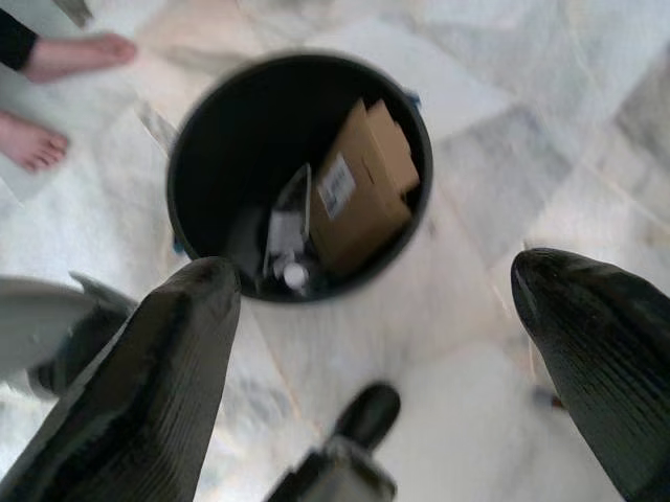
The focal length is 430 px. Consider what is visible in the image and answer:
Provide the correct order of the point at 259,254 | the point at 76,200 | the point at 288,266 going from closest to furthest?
the point at 288,266 < the point at 259,254 < the point at 76,200

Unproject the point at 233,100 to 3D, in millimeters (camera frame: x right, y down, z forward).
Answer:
(-117, -175, 516)

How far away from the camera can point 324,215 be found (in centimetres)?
65.7

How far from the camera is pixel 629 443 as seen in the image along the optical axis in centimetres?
6.6

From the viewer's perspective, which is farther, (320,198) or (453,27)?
(453,27)

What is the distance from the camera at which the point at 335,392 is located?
26.86 inches

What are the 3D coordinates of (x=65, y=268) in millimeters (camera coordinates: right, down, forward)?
(-500, 44, 803)

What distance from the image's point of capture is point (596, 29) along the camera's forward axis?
77.1 centimetres

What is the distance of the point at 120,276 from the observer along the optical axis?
78.1 centimetres

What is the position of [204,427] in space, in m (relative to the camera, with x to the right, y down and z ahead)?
(-0.023, 0.034, 0.079)

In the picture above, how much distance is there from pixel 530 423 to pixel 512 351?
10.8cm

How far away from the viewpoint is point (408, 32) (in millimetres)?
821

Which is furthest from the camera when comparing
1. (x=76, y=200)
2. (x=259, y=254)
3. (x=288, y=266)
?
(x=76, y=200)

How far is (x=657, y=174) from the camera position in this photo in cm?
70.8

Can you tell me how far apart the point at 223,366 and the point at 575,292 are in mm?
71

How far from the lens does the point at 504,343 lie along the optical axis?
672mm

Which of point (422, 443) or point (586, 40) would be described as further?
point (586, 40)

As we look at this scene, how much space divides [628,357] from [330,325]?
2.147ft

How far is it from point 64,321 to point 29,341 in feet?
0.09

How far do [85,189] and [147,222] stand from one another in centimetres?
15.7

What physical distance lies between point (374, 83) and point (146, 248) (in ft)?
1.73

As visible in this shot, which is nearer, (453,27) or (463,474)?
(463,474)

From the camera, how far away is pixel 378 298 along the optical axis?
70.6 cm
